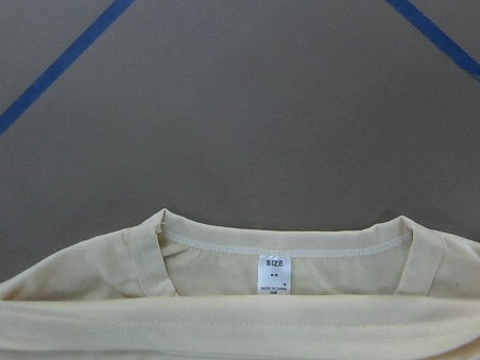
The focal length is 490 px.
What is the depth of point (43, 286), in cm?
31.8
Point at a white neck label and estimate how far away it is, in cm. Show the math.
Pixel: (274, 272)
Endpoints: (273, 256), (273, 293)
Apparent size = 293 − 256 = 37 px
True size ≈ 2.2 cm
Depth = focal length × true size / apparent size = 490 × 2.2 / 37 = 29.1 cm
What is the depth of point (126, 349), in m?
0.308
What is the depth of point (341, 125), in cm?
31.4
